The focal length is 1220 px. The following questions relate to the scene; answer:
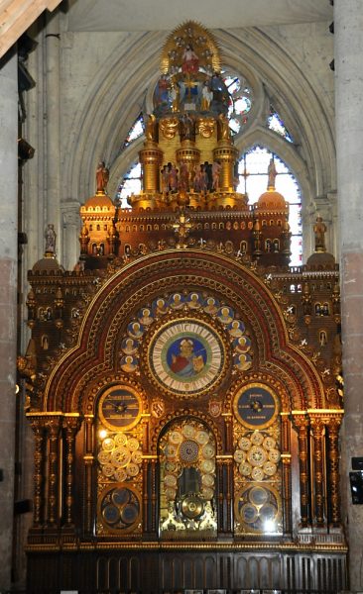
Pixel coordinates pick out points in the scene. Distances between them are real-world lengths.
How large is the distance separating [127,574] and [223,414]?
11.3ft

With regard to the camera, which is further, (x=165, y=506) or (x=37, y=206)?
(x=37, y=206)

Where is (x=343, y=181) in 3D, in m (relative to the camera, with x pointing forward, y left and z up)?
(21.61, -2.88, 2.05)

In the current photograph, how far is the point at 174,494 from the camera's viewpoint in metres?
22.8

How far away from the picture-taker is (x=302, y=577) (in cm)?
2192

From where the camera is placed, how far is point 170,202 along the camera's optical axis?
25422 millimetres

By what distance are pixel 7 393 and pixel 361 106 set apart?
315 inches

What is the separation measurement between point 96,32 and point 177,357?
1116 centimetres

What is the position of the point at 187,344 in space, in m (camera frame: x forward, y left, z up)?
(23.28, -0.12, -0.90)

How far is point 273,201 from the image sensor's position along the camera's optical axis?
24828 mm

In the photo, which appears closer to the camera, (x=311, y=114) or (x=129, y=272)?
(x=129, y=272)

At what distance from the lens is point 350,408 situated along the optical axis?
20922mm

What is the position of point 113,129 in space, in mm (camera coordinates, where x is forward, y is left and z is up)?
(31641, 1766, 4370)

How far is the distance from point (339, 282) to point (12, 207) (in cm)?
612

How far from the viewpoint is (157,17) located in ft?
96.3

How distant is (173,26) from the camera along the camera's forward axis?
29734 mm

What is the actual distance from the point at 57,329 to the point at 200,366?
2860mm

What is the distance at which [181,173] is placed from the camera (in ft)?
84.5

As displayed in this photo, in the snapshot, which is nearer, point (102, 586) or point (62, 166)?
point (102, 586)

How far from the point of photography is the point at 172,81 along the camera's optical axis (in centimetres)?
2783

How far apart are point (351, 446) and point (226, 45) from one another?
1425 centimetres
